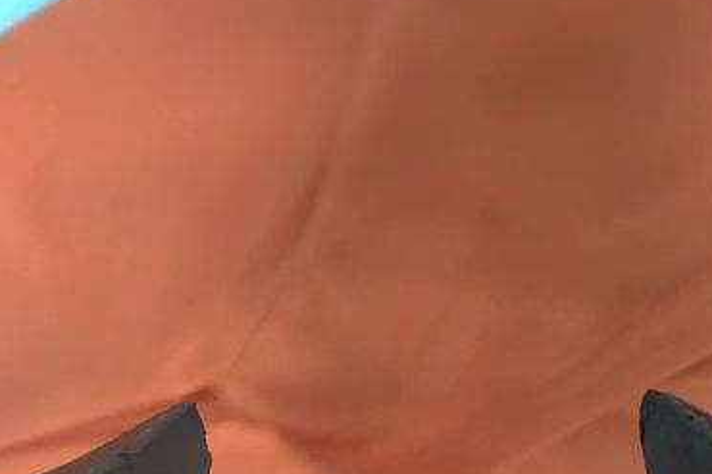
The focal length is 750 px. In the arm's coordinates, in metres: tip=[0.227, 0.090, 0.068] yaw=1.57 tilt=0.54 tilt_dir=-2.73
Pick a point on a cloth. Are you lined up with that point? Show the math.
Cloth: pixel (432, 155)
Going straight down, the gripper lands at: (482, 292)
Offset right in the image ≈ -0.015 m
Offset up in the image ≈ 0.037 m
Image right, in the arm's axes = (cos(yaw), sin(yaw)) = (cos(1.57), sin(1.57)) = (0.001, 1.000)
Image up, in the arm's axes = (-sin(yaw), cos(yaw)) = (-1.000, 0.001)
Move = offset right × image right + offset up × image up = -0.015 × (0.001, 1.000) + 0.037 × (-1.000, 0.001) = (-0.037, -0.015) m
Target = tip + move = (0.227, 0.090) + (-0.037, -0.015) = (0.190, 0.075) m
Distance to move = √((-0.037)² + (-0.015)²) = 0.040 m
Lined up (within 0.02 m)? 0.040 ≥ 0.02, so no
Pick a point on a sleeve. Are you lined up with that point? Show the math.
Sleeve: pixel (54, 237)
Going straight down, the gripper lands at: (482, 292)
Offset right in the image ≈ -0.148 m
Offset up in the image ≈ 0.004 m
Image right, in the arm's axes = (cos(yaw), sin(yaw)) = (cos(1.57), sin(1.57)) = (0.001, 1.000)
Image up, in the arm's axes = (-sin(yaw), cos(yaw)) = (-1.000, 0.001)
Move = offset right × image right + offset up × image up = -0.148 × (0.001, 1.000) + 0.004 × (-1.000, 0.001) = (-0.004, -0.148) m
Target = tip + move = (0.227, 0.090) + (-0.004, -0.148) = (0.223, -0.058) m
Distance to move = √((-0.004)² + (-0.148)²) = 0.148 m
Lined up (within 0.02 m)? 0.148 ≥ 0.02, so no
